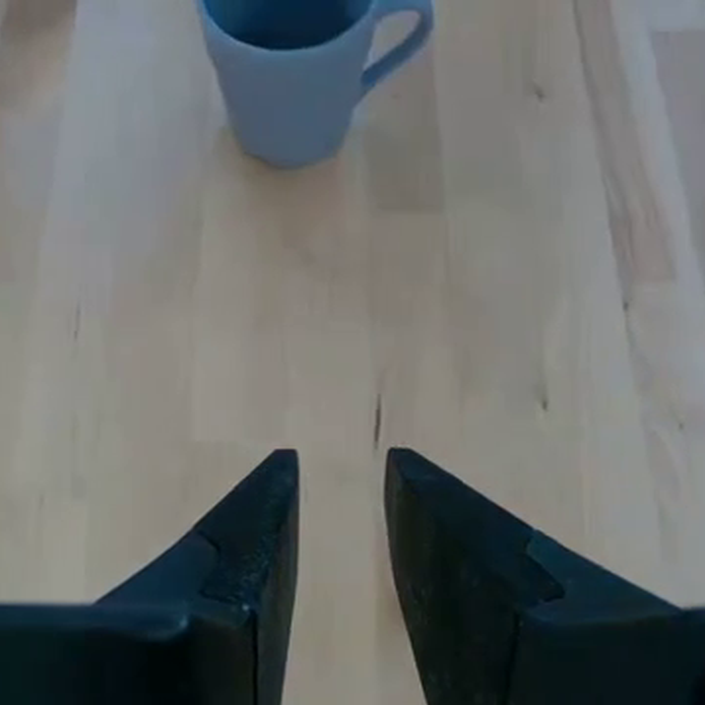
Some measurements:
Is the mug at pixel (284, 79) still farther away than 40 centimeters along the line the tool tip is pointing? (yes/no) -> No
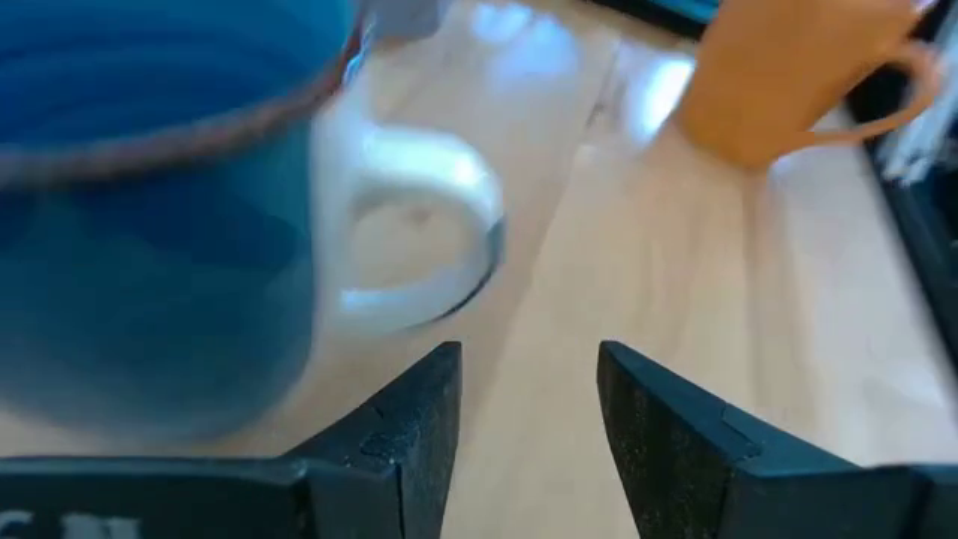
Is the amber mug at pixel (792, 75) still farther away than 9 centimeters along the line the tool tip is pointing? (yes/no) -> Yes
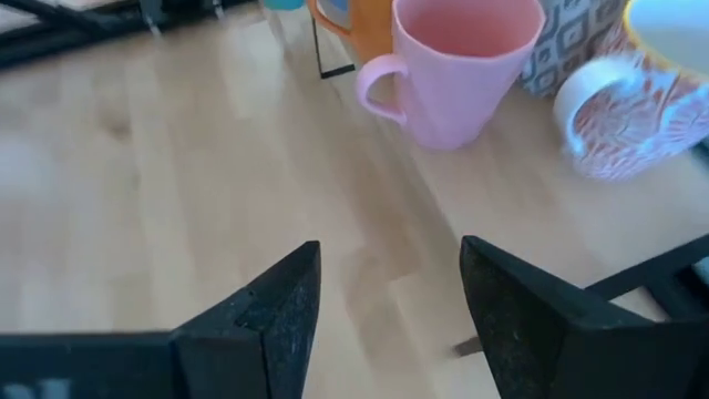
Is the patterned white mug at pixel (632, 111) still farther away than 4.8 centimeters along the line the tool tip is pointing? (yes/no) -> Yes
